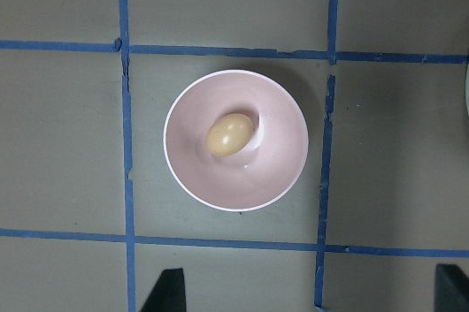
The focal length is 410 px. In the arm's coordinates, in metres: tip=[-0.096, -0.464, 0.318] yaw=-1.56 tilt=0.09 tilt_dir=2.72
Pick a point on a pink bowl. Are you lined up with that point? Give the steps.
Pink bowl: at (246, 180)
Going straight down, the gripper lands at: (296, 132)
Error right in the image ≈ -0.059 m
Error up in the image ≈ -0.060 m
Image right, in the arm's axes = (cos(yaw), sin(yaw)) = (cos(-1.56), sin(-1.56)) = (0.011, -1.000)
Image up, in the arm's axes = (-sin(yaw), cos(yaw)) = (1.000, 0.011)
Move = error right × image right + error up × image up = -0.059 × (0.011, -1.000) + (-0.060) × (1.000, 0.011) = (-0.061, 0.058) m
New position = tip + move = (-0.096, -0.464) + (-0.061, 0.058) = (-0.157, -0.406) m
Distance to move = √((-0.061)² + 0.058²) = 0.084 m
Lined up (within 0.02 m)? 0.084 ≥ 0.02, so no
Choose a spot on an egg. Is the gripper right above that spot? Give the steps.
Egg: at (230, 133)
Going straight down, the gripper lands at: (296, 132)
Error right in the image ≈ -0.072 m
Error up in the image ≈ -0.001 m
Image right, in the arm's axes = (cos(yaw), sin(yaw)) = (cos(-1.56), sin(-1.56)) = (0.011, -1.000)
Image up, in the arm's axes = (-sin(yaw), cos(yaw)) = (1.000, 0.011)
Move = error right × image right + error up × image up = -0.072 × (0.011, -1.000) + (-0.001) × (1.000, 0.011) = (-0.002, 0.072) m
New position = tip + move = (-0.096, -0.464) + (-0.002, 0.072) = (-0.098, -0.392) m
Distance to move = √((-0.002)² + 0.072²) = 0.072 m
Lined up (within 0.02 m)? 0.072 ≥ 0.02, so no
